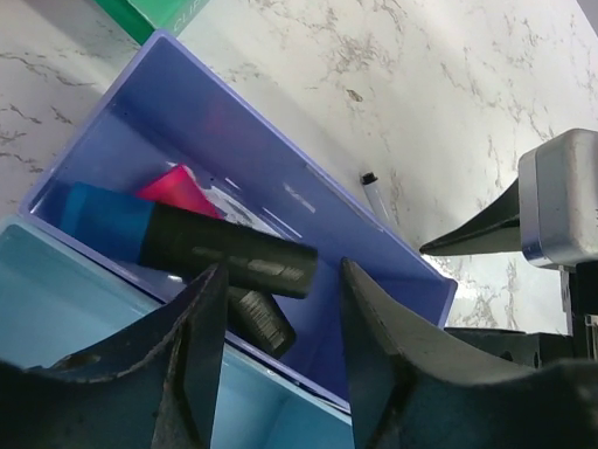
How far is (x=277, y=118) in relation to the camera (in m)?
0.253

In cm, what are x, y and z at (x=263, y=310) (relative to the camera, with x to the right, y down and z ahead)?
(-1.7, 4.1, 22.0)

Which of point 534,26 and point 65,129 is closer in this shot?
point 65,129

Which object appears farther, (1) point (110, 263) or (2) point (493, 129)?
(2) point (493, 129)

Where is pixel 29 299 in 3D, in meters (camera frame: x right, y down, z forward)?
(-0.108, 0.030, 0.180)

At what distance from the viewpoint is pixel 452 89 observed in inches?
13.25

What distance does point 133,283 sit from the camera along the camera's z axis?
0.448 feet

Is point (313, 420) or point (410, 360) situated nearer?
point (410, 360)

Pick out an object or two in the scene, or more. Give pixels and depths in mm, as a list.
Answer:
- light blue bin [12,308]: 176 mm
- purple-blue bin [292,185]: 197 mm

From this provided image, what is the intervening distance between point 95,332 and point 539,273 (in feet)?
1.147

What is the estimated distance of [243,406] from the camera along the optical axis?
0.231 m

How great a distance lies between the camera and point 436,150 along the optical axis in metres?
0.323

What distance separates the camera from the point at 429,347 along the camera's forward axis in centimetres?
8.2

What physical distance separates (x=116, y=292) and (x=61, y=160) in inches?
3.35

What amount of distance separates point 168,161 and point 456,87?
228 millimetres

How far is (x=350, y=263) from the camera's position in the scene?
143mm

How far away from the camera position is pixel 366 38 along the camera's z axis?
0.291 meters

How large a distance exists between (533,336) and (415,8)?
0.233 metres
